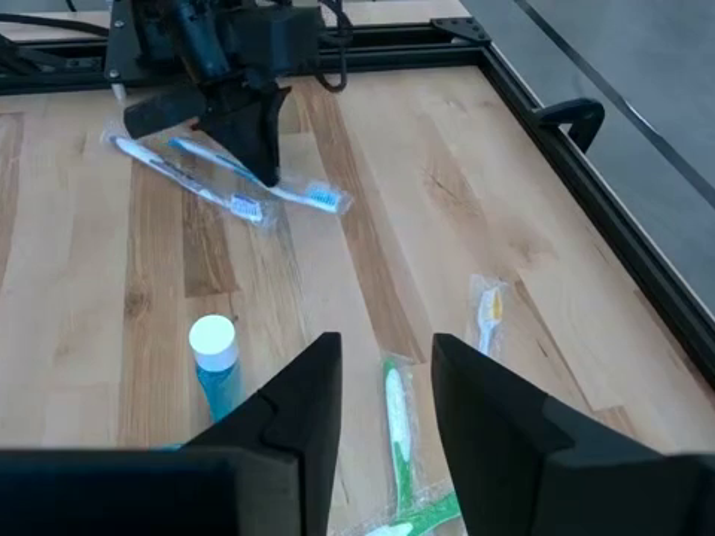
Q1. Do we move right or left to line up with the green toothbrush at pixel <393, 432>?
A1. Right.

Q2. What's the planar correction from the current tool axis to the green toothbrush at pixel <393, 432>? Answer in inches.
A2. 0.9 in right, 5.7 in down.

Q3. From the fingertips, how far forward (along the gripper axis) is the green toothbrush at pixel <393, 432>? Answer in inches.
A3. 5.9 in.

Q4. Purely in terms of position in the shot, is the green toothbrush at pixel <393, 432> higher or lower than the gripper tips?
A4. Lower.

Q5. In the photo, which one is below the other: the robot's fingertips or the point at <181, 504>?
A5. The point at <181, 504>.

